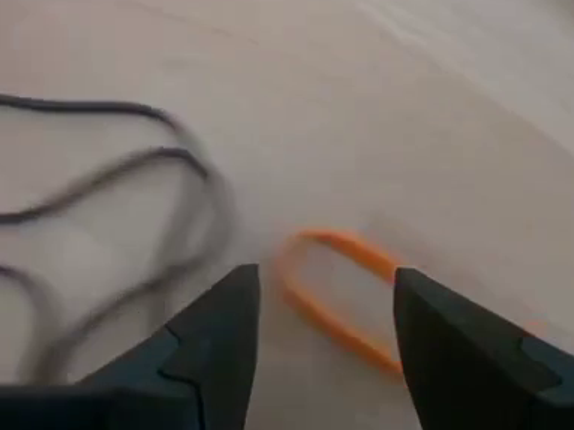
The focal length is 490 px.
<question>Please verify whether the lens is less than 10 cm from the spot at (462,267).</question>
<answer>no</answer>
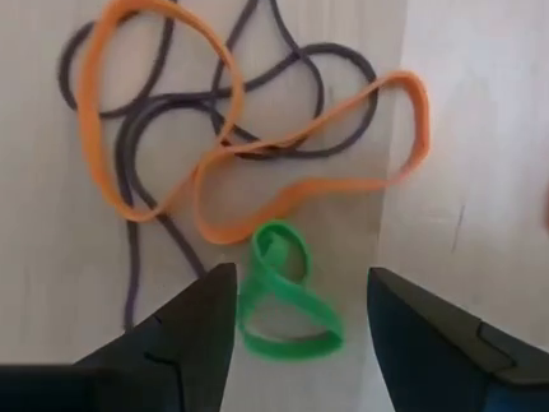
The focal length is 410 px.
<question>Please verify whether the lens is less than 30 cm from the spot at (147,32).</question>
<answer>yes</answer>
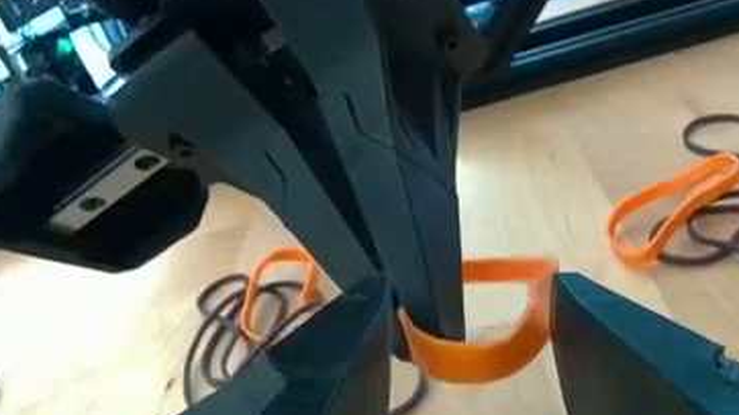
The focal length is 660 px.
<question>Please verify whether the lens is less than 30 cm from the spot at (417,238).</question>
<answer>yes</answer>
